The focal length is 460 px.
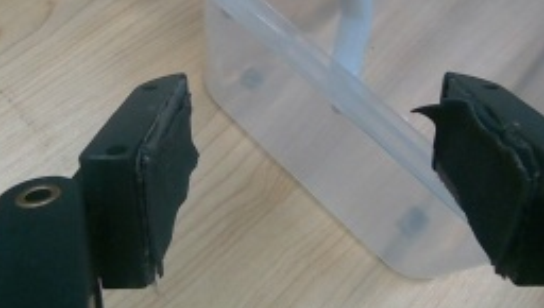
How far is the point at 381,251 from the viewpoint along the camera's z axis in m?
0.233

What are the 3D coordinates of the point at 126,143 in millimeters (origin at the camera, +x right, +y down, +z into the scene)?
(-25, -2, 80)

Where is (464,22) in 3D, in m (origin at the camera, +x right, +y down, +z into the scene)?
(0.133, -0.091, 0.308)

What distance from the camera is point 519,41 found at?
30.8cm

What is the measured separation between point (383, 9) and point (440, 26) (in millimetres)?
41

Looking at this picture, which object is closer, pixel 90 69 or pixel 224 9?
pixel 224 9

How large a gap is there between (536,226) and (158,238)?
6.6cm

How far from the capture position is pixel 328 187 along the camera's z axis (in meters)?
0.236

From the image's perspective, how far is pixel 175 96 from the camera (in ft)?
0.316

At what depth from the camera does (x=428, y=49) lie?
0.294 metres

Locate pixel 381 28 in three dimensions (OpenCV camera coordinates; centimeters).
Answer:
(7.2, -8.2, 29.5)

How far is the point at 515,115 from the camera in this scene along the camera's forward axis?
87 millimetres

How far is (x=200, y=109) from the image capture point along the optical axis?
257 millimetres

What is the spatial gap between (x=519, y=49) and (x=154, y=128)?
299 millimetres

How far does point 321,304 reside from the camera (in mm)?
225

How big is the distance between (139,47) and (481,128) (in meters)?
0.221

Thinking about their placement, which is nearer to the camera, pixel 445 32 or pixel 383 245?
pixel 383 245

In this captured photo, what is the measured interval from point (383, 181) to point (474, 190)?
0.116m

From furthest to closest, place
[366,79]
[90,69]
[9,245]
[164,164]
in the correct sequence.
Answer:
[366,79], [90,69], [164,164], [9,245]

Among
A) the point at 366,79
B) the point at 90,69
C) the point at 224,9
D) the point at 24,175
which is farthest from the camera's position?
the point at 366,79

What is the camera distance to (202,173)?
24.2 cm

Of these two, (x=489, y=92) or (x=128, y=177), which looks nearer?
(x=128, y=177)
